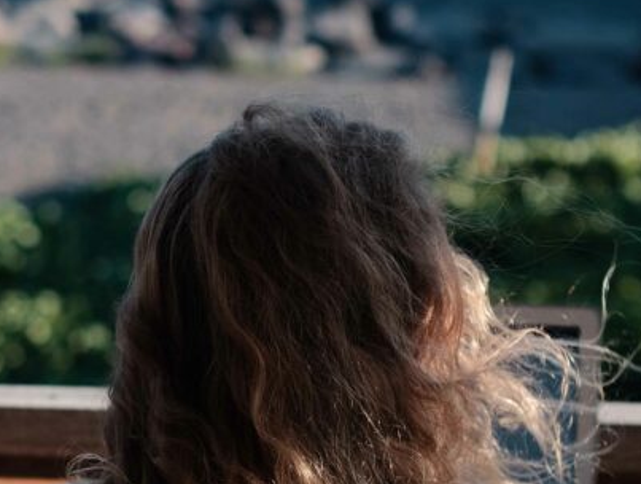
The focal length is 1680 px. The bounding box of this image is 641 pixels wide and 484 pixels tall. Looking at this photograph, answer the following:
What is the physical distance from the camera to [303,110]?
1.33m

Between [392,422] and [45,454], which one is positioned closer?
[392,422]

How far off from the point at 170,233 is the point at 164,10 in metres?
10.5

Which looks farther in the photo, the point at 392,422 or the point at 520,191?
the point at 520,191

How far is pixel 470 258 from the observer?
1.47 metres

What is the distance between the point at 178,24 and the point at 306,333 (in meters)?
10.1

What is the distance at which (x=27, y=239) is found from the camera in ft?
22.0

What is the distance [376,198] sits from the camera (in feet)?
4.27

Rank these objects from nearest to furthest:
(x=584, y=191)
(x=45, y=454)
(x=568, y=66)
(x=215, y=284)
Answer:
1. (x=215, y=284)
2. (x=45, y=454)
3. (x=584, y=191)
4. (x=568, y=66)

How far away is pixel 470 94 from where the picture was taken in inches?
381

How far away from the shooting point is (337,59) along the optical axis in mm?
10535

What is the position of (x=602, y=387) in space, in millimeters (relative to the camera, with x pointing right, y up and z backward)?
(315, -163, -1870)

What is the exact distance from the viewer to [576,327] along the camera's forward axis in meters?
1.90

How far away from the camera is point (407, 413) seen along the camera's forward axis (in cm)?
131

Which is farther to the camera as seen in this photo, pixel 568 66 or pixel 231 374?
pixel 568 66

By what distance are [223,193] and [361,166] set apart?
4.6 inches

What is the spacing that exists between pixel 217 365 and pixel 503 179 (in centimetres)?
52

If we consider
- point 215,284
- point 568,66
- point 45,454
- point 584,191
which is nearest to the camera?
point 215,284

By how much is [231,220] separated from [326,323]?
0.35ft

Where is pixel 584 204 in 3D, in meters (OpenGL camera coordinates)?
(0.95, 0.13, -6.02)

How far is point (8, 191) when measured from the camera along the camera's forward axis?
7.86m

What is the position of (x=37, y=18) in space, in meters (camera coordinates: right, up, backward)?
(-1.87, 1.48, -11.12)

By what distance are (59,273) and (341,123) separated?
16.9ft
